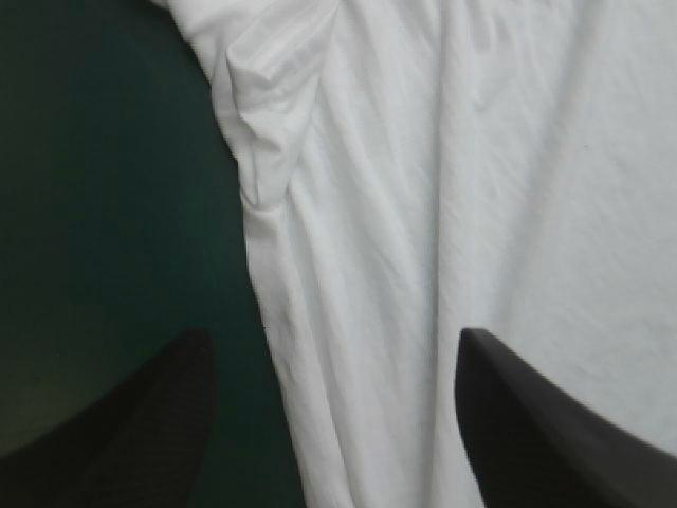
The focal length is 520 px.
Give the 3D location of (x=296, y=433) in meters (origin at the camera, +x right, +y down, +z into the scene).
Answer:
(-0.016, 0.088, 0.224)

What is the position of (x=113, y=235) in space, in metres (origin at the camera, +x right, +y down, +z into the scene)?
(-0.099, 0.003, 0.236)

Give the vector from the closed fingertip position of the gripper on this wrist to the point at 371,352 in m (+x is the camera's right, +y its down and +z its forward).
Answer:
(0.015, 0.023, 0.107)

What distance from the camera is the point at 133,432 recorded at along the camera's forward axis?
0.076 m

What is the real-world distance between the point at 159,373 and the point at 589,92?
0.827 ft

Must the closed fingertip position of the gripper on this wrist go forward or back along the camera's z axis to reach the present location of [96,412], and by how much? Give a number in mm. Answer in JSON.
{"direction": "back", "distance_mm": 38}

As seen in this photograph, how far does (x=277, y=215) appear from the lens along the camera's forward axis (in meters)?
0.237

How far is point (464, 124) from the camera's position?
0.838ft

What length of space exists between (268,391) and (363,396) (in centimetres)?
4.4

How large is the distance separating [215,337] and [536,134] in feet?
0.593

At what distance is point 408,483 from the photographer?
0.698 feet

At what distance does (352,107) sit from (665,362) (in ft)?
0.619

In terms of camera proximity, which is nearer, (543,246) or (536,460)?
(536,460)

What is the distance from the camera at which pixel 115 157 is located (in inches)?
9.50

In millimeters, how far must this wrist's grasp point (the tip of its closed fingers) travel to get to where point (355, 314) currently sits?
114

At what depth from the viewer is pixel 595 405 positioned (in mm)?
239

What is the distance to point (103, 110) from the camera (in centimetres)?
24.5

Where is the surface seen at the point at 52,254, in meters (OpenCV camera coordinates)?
(-0.124, 0.012, 0.232)

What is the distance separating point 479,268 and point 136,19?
201 millimetres

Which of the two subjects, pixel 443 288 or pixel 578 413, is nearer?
pixel 578 413

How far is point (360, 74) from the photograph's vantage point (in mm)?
256

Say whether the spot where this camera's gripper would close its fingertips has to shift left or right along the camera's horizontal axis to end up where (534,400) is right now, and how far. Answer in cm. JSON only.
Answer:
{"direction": "right", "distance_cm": 3.1}

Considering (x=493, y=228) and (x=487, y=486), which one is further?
(x=493, y=228)

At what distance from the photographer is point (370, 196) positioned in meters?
0.241

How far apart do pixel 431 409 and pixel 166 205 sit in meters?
0.148
